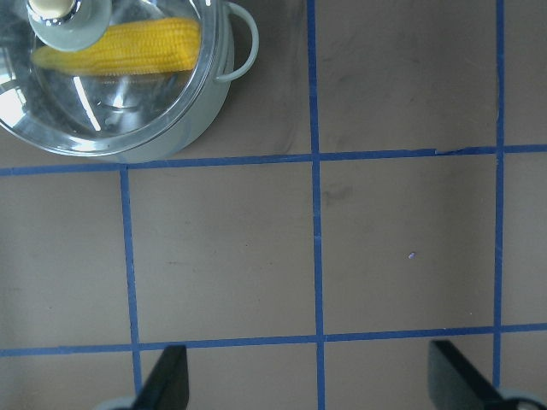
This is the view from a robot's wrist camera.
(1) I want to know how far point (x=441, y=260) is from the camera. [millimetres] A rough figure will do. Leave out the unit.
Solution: 515
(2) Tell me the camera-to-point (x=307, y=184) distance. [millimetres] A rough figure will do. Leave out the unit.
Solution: 503
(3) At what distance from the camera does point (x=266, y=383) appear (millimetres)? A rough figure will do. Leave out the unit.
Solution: 527
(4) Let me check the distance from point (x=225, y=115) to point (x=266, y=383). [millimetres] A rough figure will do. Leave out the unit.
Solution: 355
